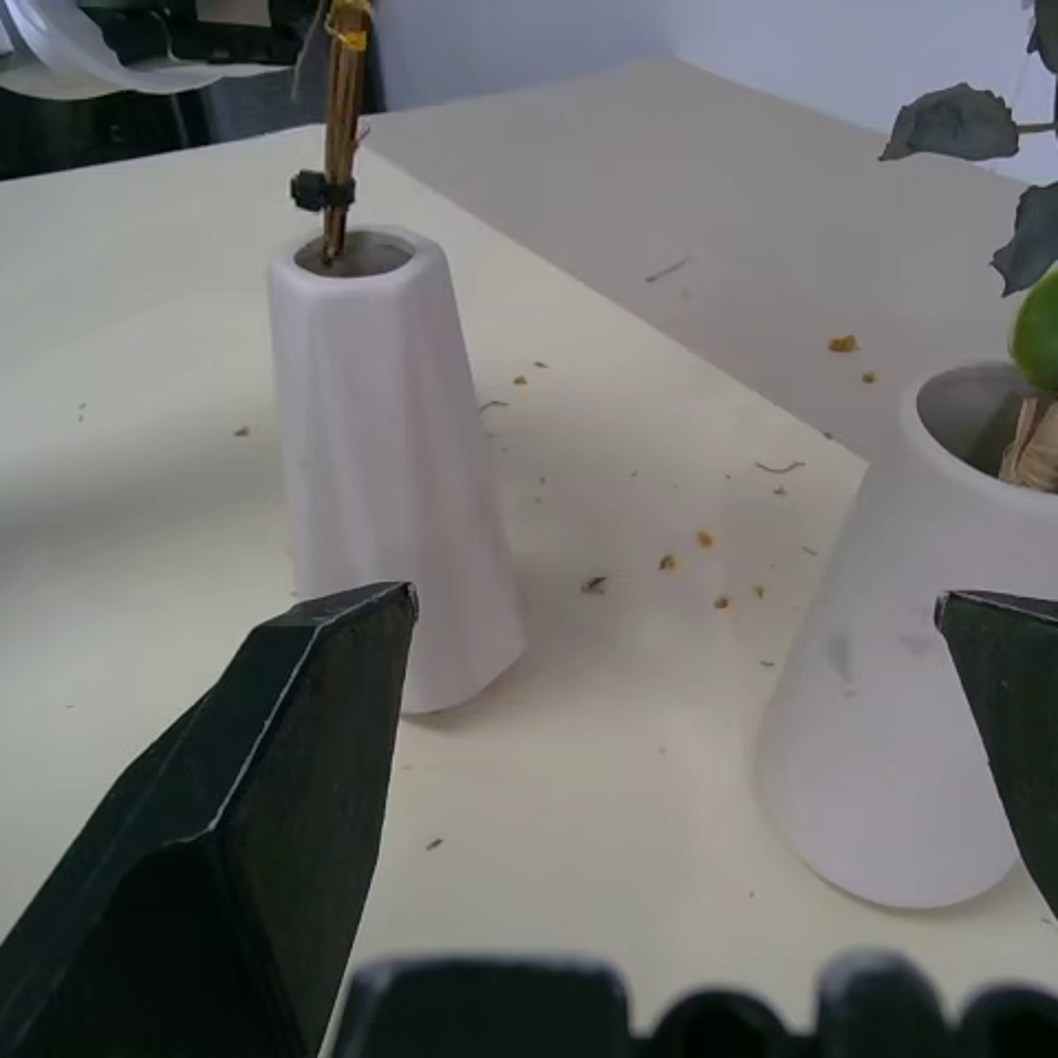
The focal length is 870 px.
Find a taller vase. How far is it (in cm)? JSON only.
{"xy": [389, 483], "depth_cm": 23.8}
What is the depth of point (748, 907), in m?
0.253
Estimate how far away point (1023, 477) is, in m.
0.200
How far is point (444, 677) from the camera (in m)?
0.279
